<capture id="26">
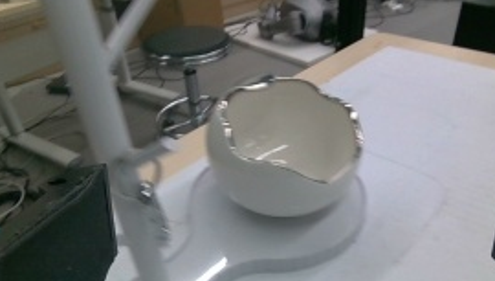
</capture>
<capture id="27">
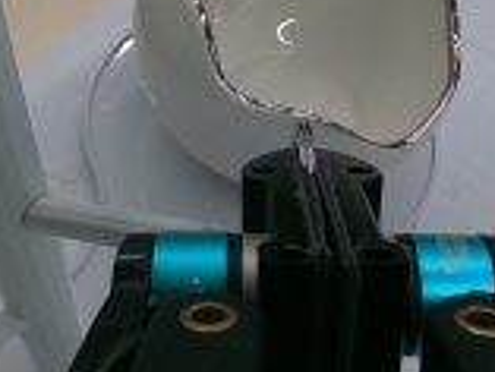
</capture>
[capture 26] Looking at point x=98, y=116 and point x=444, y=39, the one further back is point x=444, y=39.
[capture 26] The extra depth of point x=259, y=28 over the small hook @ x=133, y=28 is 233.4 cm.
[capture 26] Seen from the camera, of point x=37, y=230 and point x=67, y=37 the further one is point x=67, y=37.
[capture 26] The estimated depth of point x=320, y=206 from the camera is 32.0 cm.
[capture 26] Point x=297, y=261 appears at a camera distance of 31.3 cm.
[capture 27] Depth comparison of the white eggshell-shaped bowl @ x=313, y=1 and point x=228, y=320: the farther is the white eggshell-shaped bowl @ x=313, y=1.
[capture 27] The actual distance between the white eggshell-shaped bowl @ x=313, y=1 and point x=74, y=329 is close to 18.4 cm.
